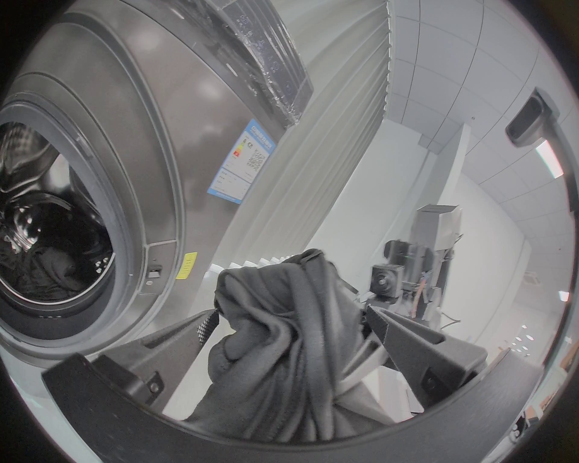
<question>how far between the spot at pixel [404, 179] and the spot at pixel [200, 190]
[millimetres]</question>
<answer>2658 millimetres</answer>
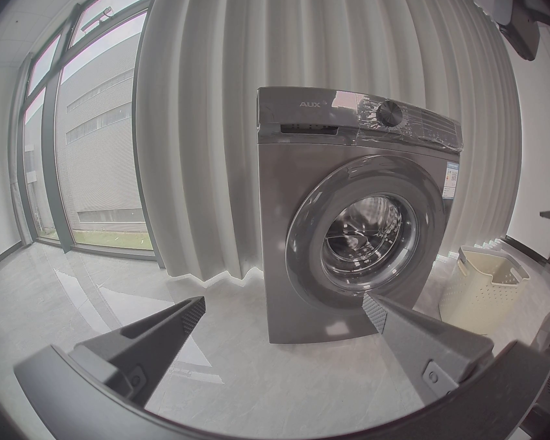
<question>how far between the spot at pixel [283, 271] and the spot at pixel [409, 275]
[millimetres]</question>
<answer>428 millimetres</answer>
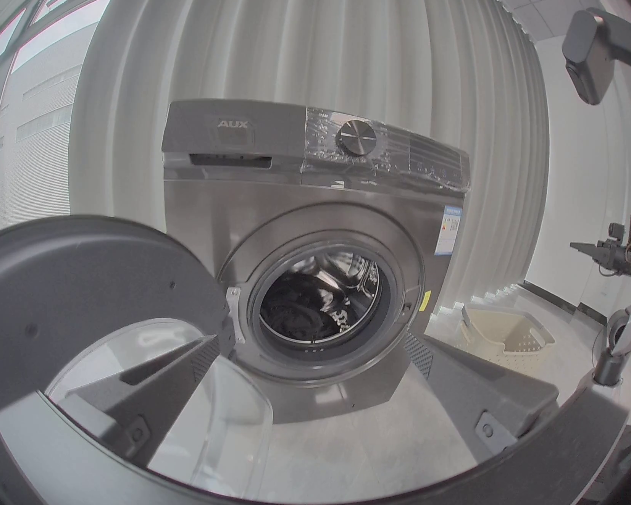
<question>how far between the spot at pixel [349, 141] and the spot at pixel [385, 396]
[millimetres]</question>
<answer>761 millimetres</answer>
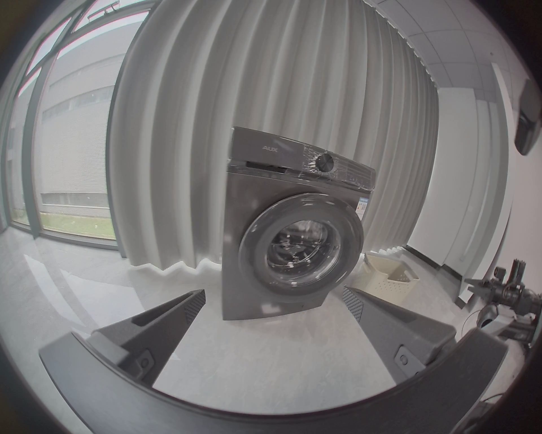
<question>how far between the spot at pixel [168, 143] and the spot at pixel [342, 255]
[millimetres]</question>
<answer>989 millimetres</answer>
